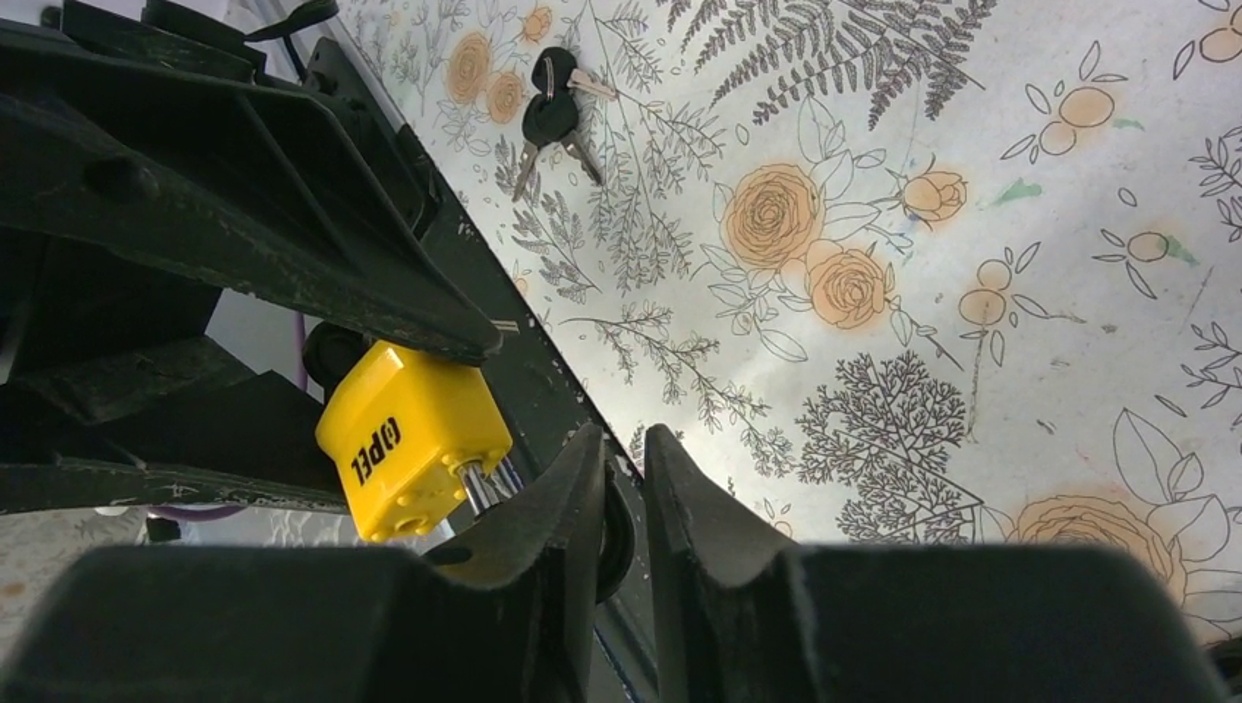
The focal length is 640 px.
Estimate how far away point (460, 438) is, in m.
0.14
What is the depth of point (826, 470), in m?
0.22
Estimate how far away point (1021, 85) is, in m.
0.19
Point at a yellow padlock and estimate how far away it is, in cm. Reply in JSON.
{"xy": [412, 423], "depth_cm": 14.3}
